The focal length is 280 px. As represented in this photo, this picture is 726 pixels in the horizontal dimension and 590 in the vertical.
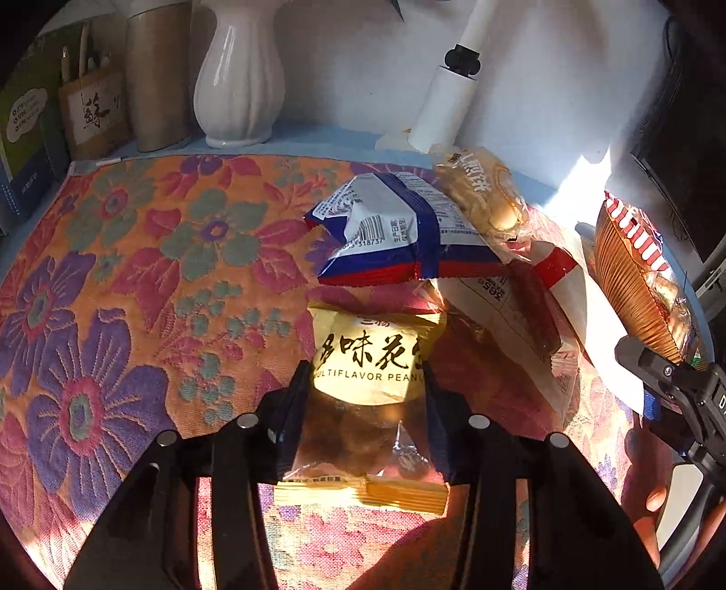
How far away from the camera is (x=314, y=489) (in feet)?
0.281

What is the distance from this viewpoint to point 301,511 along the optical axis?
0.088 metres

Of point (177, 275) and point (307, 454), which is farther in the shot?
point (177, 275)

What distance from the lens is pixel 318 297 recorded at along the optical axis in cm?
14.8

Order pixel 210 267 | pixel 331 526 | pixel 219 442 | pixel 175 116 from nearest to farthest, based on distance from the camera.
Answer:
pixel 219 442, pixel 331 526, pixel 210 267, pixel 175 116

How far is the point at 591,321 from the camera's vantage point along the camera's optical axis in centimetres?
12.3

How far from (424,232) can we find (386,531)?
13.5cm

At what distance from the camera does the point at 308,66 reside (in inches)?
9.39

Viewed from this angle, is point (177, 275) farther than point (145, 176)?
No

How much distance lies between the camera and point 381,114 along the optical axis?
301 millimetres

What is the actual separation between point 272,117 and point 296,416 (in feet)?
0.904

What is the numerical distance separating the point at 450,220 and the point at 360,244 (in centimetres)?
4.7

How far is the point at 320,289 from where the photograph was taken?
15.2cm

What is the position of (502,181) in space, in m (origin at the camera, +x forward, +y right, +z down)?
(0.164, 0.097, -0.082)

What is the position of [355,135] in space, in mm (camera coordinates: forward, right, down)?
(303, -9, -203)

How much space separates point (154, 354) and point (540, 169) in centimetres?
54.4

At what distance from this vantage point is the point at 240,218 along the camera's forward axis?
0.168 m

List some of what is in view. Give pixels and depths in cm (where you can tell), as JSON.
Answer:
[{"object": "peanut packet", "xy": [372, 363], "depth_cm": 10.5}, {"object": "ribbed bowl", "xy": [635, 291]}]
